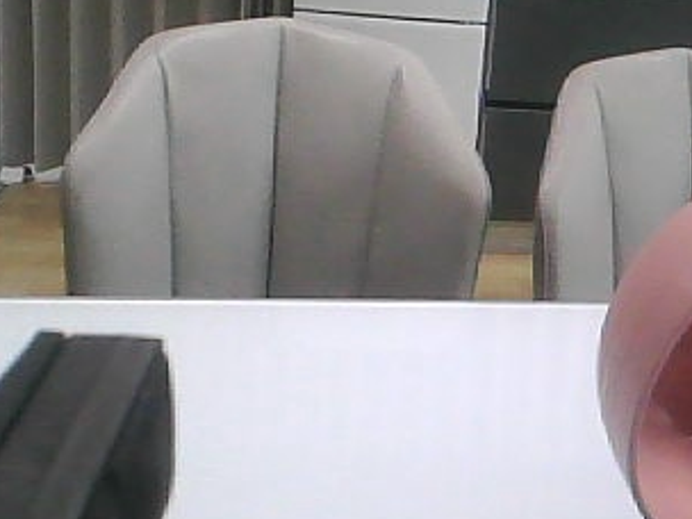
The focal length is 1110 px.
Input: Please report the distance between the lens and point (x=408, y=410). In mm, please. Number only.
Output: 719
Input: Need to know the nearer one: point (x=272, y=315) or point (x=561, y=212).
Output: point (x=272, y=315)
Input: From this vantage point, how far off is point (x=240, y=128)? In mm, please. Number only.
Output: 1339
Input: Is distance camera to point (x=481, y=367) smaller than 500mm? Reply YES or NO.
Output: NO
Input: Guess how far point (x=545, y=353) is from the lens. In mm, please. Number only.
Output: 812
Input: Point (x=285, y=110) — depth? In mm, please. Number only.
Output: 1357
